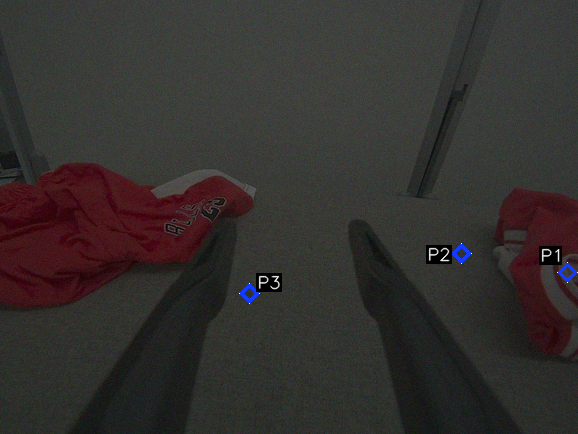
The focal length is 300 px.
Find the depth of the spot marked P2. around 30.6 cm
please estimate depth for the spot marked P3 around 24.3 cm
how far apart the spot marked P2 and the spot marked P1 around 13.0 cm
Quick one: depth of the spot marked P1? around 17.5 cm
